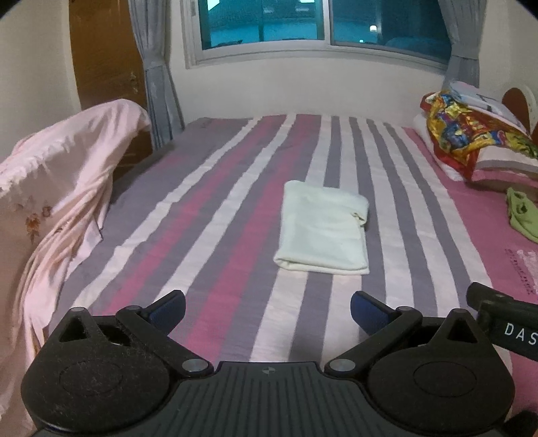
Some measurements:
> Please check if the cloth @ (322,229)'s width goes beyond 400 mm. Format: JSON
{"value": false}
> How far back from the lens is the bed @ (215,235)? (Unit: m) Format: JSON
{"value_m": 0.572}
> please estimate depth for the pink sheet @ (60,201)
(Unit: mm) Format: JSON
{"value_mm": 552}
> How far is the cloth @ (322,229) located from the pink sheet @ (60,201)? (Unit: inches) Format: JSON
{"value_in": 29.0}
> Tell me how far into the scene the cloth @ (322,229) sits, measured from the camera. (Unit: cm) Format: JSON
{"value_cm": 52.4}
